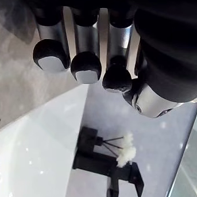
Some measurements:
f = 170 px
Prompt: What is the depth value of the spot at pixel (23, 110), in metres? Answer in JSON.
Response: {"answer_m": 0.128}

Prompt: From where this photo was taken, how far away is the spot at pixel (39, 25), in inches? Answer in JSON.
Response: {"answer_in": 3.4}

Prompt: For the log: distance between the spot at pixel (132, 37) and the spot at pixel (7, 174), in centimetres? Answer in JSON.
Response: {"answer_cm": 36.7}

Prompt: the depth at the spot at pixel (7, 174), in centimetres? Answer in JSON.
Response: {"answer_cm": 34.3}

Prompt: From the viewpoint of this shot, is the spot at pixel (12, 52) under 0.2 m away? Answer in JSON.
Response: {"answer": true}

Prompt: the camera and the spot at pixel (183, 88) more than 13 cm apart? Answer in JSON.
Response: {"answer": false}

